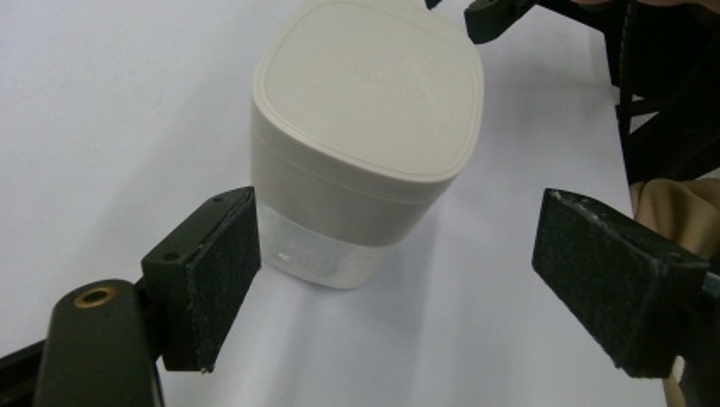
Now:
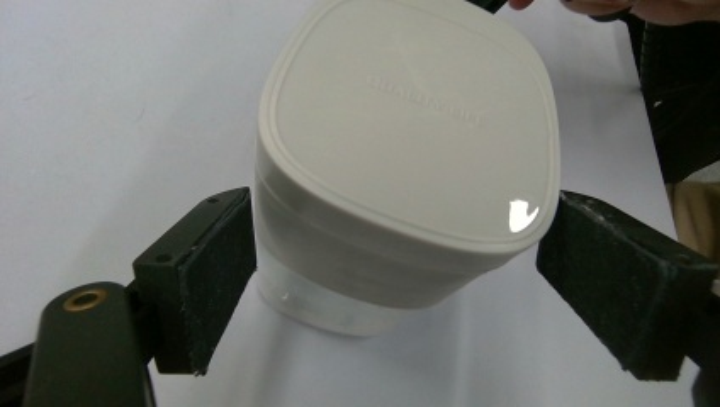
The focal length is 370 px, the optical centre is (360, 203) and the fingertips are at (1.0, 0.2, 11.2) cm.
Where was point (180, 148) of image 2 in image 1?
[191, 131]
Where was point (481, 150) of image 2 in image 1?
[419, 112]
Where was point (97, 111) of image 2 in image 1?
[121, 96]
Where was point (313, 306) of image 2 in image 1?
[302, 254]
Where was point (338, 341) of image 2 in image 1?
[325, 295]
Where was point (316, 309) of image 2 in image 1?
[305, 257]
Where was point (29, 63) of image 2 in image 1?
[65, 55]
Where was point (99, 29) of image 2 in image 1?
[124, 28]
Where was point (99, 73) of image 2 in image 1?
[123, 65]
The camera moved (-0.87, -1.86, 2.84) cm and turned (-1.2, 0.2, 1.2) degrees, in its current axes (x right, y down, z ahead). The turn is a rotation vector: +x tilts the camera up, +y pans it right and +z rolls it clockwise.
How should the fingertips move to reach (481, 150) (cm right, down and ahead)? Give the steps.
In image 1: (419, 112)
Lens distortion: small
With the camera's turn undone = (419, 112) rotated by (1.2, -0.2, -1.2) degrees = (416, 103)
Shift in x = 416 - 481 = -65 px
Pixels from centre = 416 - 360 = 56 px
Depth = (focal length * move right - pixels from centre * move ahead) / shift = (370 * (-0.87) - 56 * 2.84) / (-65) = (-321.9 - 159.04) / (-65) = -480.94 / (-65) = 7.4 cm
Right of the camera = (x - centre x) * depth / focal length = (481 - 360) * 7.4 / 370 = 2.4 cm
Down from the camera = (y - centre y) * depth / focal length = (150 - 203) * 7.4 / 370 = -1.1 cm
From the fingertips = (right, down, depth) - fingertips = (2.4, -1.1, 7.4) - (1.0, 0.2, 11.2) = (1.4, -1.3, -3.8) cm
Between the fingers? no
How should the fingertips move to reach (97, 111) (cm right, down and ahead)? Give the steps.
In image 1: (121, 96)
Lens distortion: small
With the camera's turn undone = (121, 96) rotated by (1.2, -0.2, -1.2) degrees = (115, 92)
Shift in y = 92 - 111 = -19 px
Pixels from centre = 92 - 203 = -111 px
Depth = (focal length * move down - pixels from centre * move ahead) / shift = (370 * (-1.86) - (-111) * 2.84) / (-19) = (-688.2 - (-315.24)) / (-19) = -372.96 / (-19) = 19.6 cm
Right of the camera: about -14.1 cm
Down from the camera: about -5.0 cm
From the fingertips = (right, down, depth) - fingertips = (-14.1, -5.0, 19.6) - (1.0, 0.2, 11.2) = (-15.1, -5.2, 8.4) cm
Between the fingers? no
